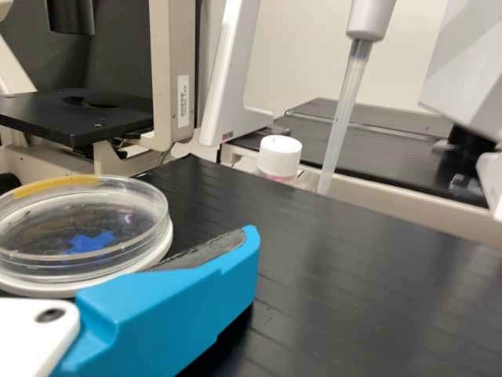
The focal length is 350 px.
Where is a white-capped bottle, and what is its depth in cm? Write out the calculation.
Location: (280, 157)
Endpoints: (258, 154), (298, 161)
Size in pixels = √((298 − 258)² + (161 − 154)²) = 41 px
Real size ≈ 3.8 cm
Depth = focal length × real size ÷ size in pixels = 350 × 3.8 ÷ 41 = 32.4 cm
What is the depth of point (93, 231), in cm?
19.6
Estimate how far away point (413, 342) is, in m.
0.161
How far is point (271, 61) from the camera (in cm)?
101.4
